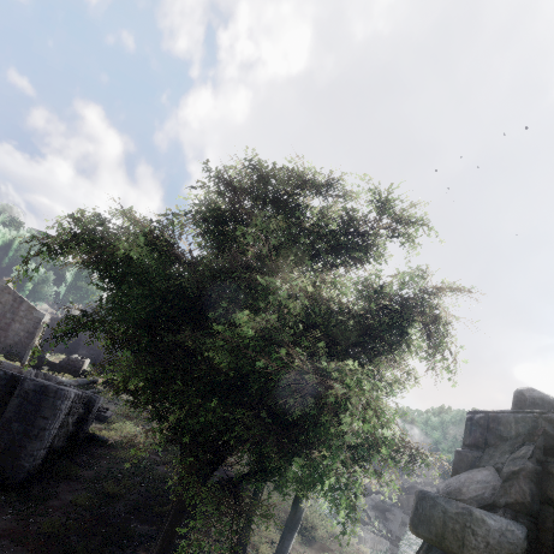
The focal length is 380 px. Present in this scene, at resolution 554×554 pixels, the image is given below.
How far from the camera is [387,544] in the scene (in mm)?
32009

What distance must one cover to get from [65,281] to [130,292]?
75.5 meters

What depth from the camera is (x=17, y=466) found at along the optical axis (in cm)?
1166

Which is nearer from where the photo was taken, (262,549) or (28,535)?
(28,535)

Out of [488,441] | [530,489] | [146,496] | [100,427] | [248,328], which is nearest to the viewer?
[530,489]

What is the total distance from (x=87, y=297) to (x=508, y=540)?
264 ft

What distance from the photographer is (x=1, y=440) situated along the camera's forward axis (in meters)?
11.8

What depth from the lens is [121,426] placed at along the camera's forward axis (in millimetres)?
20157

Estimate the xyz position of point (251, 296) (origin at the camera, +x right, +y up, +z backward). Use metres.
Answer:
(-0.33, -0.29, -5.28)

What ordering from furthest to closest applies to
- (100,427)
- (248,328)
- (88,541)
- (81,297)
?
(81,297) → (100,427) → (88,541) → (248,328)

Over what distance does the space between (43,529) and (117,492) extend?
300 cm

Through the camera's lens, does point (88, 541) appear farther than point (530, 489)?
Yes

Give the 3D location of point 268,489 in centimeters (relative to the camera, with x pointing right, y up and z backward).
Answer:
(-38, -1051, -1790)

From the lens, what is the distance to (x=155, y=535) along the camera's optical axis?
10582 mm

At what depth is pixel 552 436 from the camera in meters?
2.83

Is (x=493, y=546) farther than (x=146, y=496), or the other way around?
(x=146, y=496)

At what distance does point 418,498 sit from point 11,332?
35.9 meters

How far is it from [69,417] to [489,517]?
16.0 m

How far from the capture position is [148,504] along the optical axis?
39.3 ft

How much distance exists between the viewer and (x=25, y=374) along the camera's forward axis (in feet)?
70.5

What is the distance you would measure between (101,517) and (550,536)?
12157 millimetres

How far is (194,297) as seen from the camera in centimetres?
603

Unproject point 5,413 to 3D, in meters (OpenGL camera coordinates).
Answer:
(-8.48, -4.36, -12.07)
